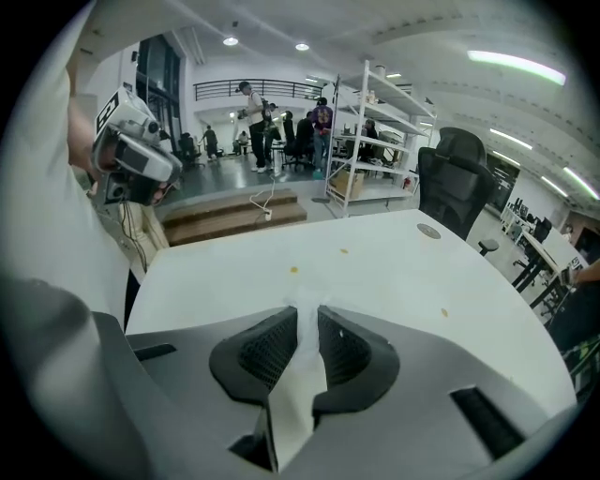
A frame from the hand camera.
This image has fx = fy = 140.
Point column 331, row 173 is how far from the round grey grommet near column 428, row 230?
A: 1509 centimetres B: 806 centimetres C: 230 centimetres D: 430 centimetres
C
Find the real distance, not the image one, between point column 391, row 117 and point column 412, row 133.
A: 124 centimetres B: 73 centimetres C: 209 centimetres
A
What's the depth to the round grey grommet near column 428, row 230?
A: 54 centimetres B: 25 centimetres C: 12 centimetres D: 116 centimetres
B
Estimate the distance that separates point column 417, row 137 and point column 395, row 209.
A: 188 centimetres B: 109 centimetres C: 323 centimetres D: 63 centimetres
A
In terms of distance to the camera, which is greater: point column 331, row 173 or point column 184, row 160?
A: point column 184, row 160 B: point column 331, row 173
A
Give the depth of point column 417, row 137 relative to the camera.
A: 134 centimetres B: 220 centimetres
B
